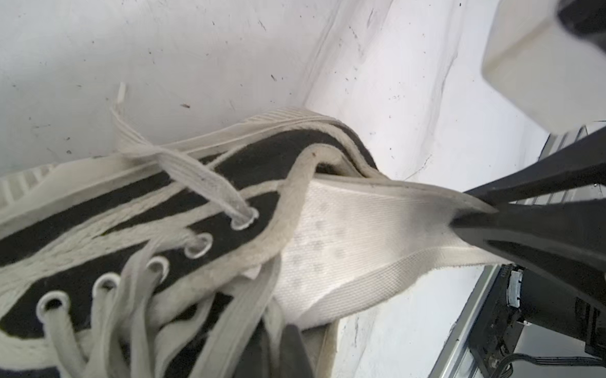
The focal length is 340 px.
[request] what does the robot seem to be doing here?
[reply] it seems to be putting an insole into a shoe or taking one out.
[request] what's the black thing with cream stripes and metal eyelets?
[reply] a lace-up sneaker
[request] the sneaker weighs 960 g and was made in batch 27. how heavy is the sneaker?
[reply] 960 g
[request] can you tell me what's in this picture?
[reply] a black and off-white lace-up sneaker lies on a scuffed white surface, with dark gripper fingers at the right holding a white insole at its opening.
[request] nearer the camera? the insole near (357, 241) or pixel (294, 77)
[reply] the insole near (357, 241)
